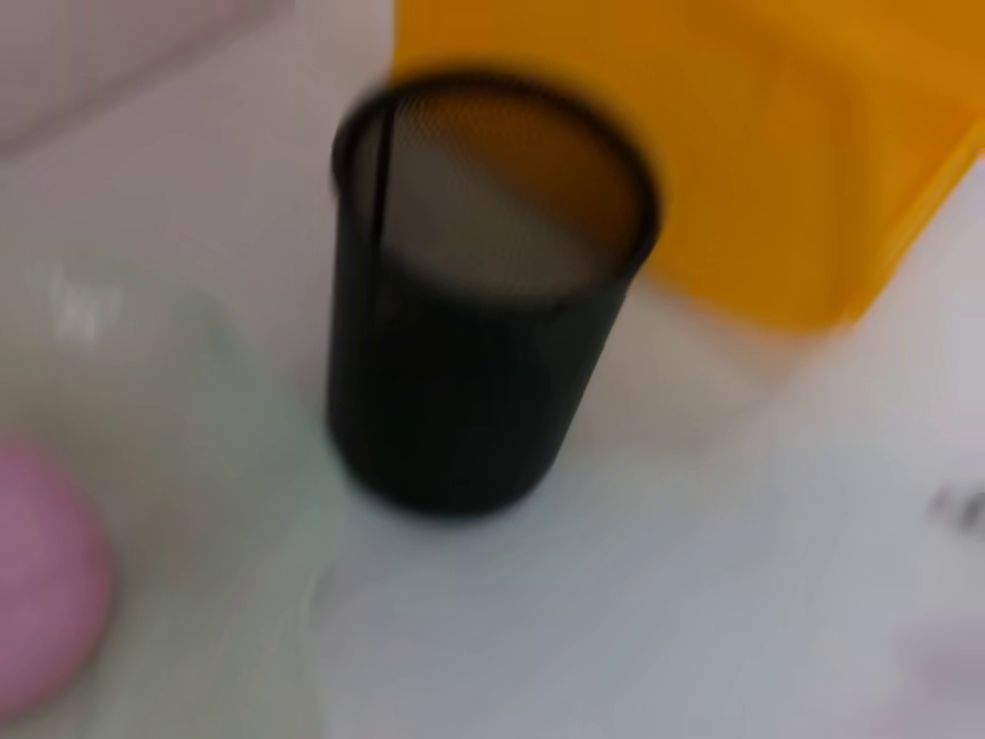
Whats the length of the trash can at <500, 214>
about 0.127 m
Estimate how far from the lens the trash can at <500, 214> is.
about 0.283 m
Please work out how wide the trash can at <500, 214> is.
about 0.075 m
